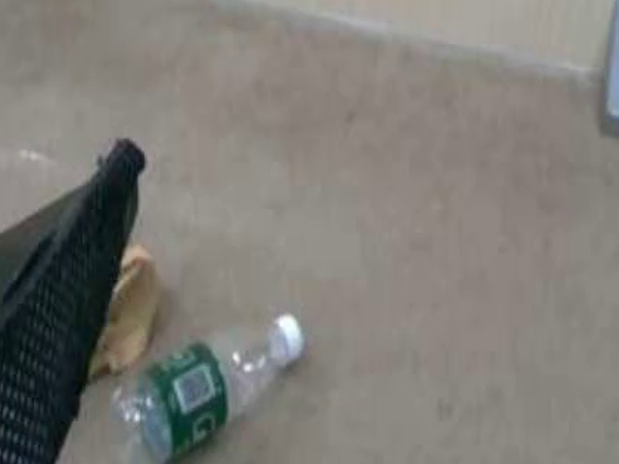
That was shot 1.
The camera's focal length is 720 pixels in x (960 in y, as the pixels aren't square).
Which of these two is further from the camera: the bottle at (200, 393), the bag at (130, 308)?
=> the bag
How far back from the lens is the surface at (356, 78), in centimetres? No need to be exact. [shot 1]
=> about 105 cm
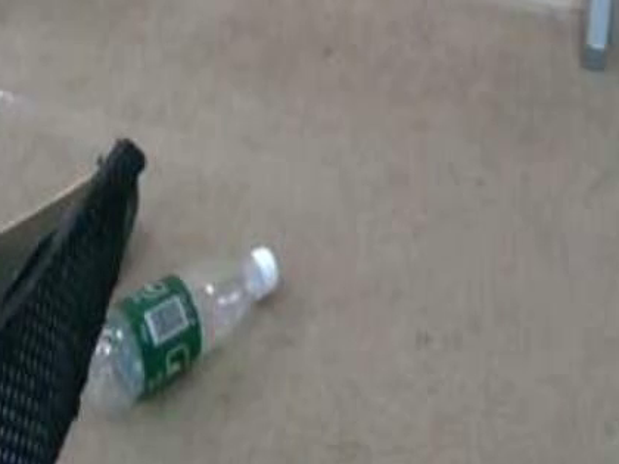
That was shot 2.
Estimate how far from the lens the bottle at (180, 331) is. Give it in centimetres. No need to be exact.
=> about 58 cm
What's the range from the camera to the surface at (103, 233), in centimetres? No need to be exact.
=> about 11 cm
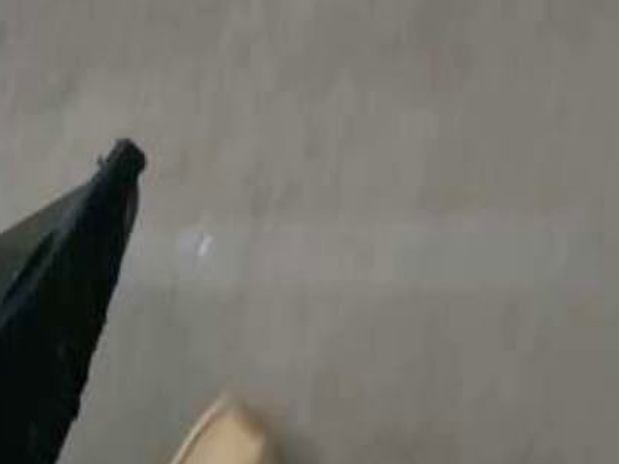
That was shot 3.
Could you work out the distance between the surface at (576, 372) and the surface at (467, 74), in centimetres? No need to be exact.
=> about 21 cm
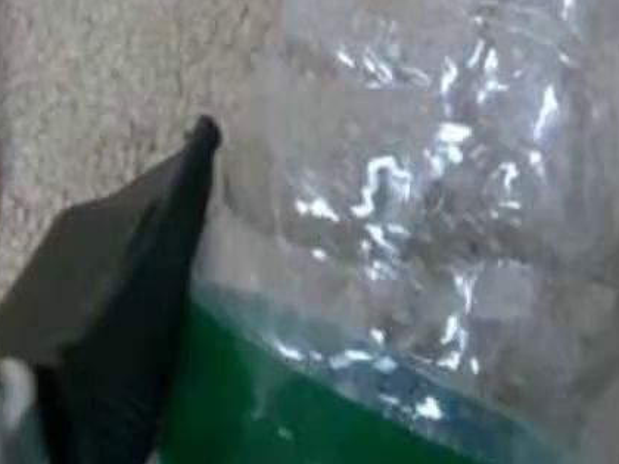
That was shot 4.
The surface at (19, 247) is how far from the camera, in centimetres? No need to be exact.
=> about 16 cm
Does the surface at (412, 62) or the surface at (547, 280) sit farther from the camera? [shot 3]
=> the surface at (412, 62)
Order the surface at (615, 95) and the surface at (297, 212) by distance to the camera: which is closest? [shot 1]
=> the surface at (297, 212)
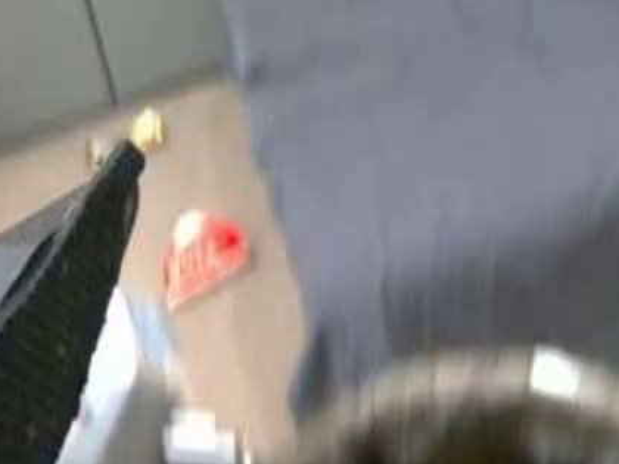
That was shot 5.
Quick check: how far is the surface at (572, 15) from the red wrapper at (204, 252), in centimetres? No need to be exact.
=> about 76 cm
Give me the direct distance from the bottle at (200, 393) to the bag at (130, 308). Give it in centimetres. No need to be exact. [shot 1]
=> about 13 cm
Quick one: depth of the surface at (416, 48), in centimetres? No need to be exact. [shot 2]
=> about 98 cm
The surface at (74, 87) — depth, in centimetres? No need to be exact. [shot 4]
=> about 15 cm
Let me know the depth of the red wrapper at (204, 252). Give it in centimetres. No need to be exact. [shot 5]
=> about 143 cm
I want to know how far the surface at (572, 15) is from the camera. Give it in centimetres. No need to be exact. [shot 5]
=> about 101 cm
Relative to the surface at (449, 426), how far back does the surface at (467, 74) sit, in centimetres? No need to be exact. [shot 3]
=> about 13 cm
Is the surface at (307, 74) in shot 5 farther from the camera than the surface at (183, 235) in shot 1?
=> yes
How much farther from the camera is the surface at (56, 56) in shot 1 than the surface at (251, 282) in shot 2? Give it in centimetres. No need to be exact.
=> 40 cm
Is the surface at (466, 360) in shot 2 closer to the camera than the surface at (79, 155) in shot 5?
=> yes
